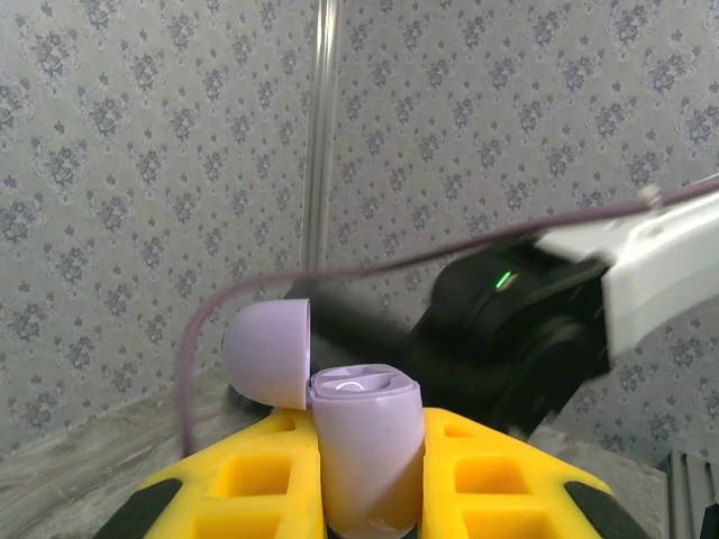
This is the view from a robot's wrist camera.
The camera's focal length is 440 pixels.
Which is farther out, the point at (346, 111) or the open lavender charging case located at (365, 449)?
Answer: the point at (346, 111)
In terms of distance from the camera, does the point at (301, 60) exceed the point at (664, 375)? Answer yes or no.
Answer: yes
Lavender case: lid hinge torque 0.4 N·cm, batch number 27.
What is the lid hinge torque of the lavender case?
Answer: 0.4 N·cm
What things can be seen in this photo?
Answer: Lavender case, yellow gripper fingers, black and white robot arm, cable, patterned wall, grey surface
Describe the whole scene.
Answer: Yellow gripper fingers hold a small lavender case with its rounded lid open. Behind it is a blurry black and white robot arm with a small green light, and a purplish cable curves across the view. The background is a pale wall with a floral pattern above a greyish, streaked surface.
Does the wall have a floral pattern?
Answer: Yes, it does.
